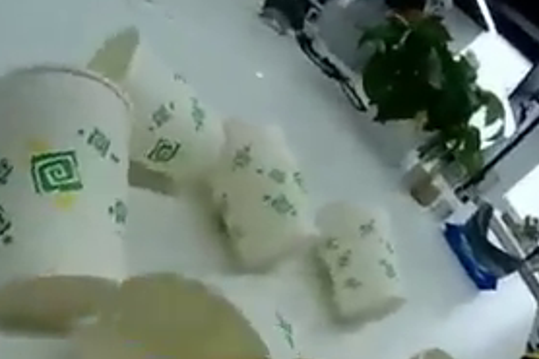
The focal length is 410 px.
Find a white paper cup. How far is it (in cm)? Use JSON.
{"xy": [353, 247], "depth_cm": 29.7}
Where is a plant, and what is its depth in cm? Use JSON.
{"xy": [417, 80], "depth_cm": 75.1}
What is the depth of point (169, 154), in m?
0.222
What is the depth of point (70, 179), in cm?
12.3
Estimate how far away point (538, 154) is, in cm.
495.0
